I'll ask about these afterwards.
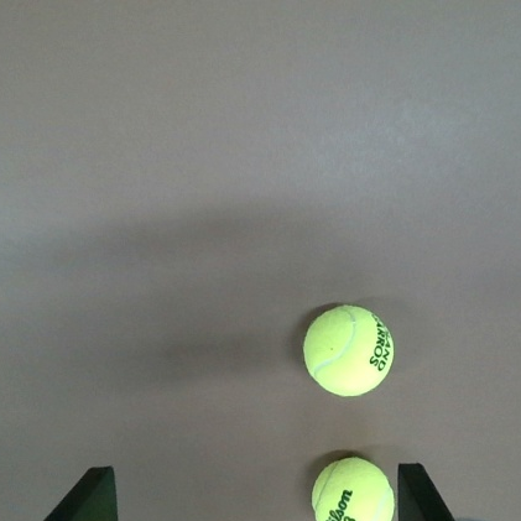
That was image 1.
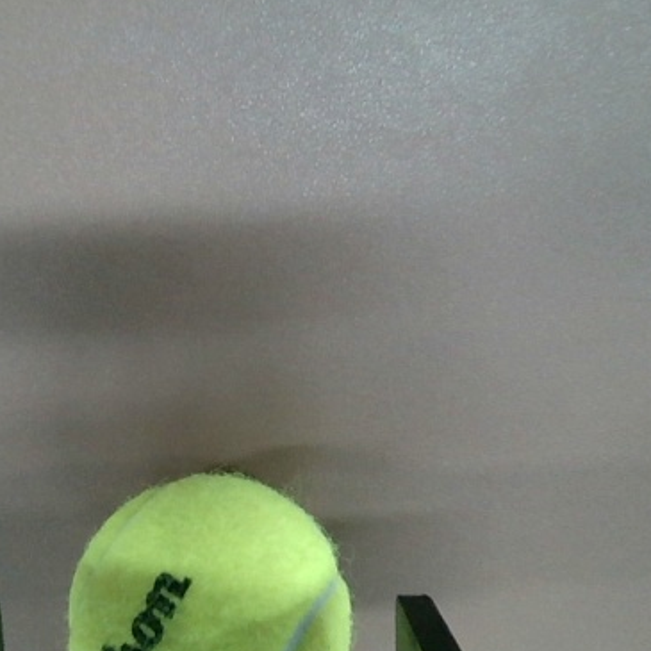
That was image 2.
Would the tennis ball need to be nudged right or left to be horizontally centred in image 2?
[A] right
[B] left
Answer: A
